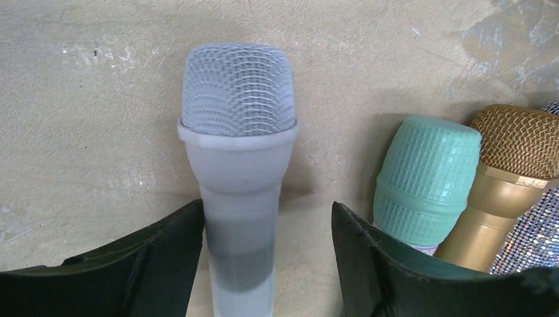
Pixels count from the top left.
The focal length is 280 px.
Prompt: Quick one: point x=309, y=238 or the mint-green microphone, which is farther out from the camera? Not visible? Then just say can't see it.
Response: Point x=309, y=238 is the farther one.

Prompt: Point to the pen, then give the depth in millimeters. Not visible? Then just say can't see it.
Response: can't see it

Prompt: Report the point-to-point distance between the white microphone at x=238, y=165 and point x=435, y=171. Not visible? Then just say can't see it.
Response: approx 90 mm

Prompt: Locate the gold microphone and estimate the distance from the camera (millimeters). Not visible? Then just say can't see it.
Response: x=517, y=142, 134 mm

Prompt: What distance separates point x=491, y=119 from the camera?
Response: Somewhere near 140 mm.

